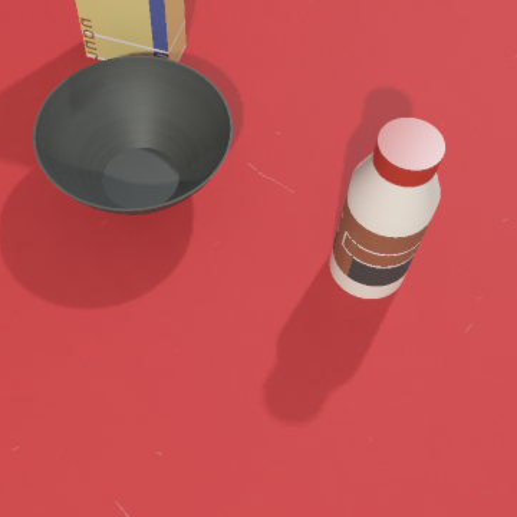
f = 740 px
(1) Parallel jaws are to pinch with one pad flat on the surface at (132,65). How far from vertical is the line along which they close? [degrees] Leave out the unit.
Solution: 66
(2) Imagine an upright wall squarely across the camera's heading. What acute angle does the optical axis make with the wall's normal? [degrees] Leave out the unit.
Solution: 60
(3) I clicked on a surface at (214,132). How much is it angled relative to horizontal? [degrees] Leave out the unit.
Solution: 59
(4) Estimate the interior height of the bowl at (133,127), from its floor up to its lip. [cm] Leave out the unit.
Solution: 4.7
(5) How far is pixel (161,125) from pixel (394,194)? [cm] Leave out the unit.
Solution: 17.5
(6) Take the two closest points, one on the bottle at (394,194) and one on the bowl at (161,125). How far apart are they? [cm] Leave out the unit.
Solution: 6.9
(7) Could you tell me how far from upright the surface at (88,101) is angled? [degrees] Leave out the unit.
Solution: 32
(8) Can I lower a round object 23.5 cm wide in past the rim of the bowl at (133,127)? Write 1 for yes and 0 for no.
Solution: 0
